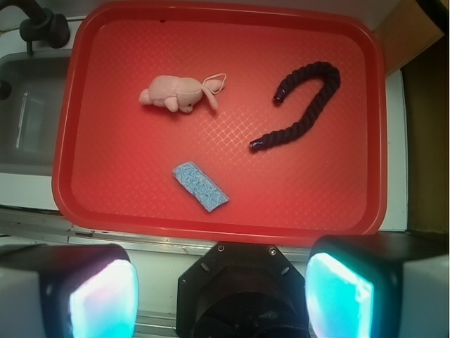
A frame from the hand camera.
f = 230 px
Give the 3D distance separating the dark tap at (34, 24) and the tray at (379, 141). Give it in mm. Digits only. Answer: 490
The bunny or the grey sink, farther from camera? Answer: grey sink
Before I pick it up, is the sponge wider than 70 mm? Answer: no
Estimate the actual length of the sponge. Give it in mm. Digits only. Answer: 69
